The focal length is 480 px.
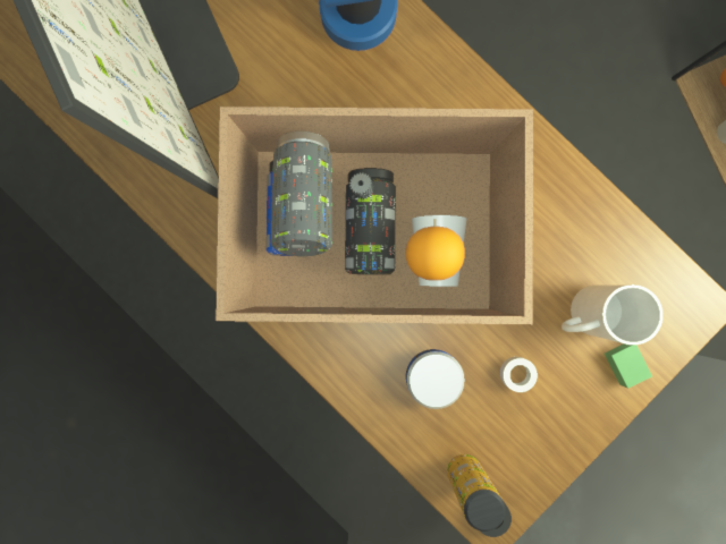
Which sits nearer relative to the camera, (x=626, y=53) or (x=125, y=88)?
(x=125, y=88)

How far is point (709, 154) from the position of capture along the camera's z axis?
135.6 cm

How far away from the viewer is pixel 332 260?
0.75 metres

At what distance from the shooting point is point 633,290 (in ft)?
2.21

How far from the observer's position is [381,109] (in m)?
0.58

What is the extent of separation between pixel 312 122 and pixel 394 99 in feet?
0.66

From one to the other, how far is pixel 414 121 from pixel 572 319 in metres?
0.38

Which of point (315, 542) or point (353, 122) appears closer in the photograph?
point (353, 122)

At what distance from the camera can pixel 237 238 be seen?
0.64m

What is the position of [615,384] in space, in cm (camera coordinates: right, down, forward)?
(39.0, 17.4, 74.2)

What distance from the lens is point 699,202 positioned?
135.3 centimetres

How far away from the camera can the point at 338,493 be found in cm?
134.1

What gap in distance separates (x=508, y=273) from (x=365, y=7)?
1.396ft

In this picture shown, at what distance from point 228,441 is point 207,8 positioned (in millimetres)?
972

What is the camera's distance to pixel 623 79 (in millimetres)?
1363

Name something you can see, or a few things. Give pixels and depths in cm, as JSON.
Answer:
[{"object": "block", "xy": [627, 365], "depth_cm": 71.9}, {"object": "jar", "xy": [371, 226], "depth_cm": 67.3}, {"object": "mug", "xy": [623, 313], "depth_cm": 73.5}, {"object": "can", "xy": [475, 493], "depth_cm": 60.9}]

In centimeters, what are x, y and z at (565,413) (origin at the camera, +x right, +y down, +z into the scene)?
(31.2, 21.8, 74.1)

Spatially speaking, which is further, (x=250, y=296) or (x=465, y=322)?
(x=250, y=296)
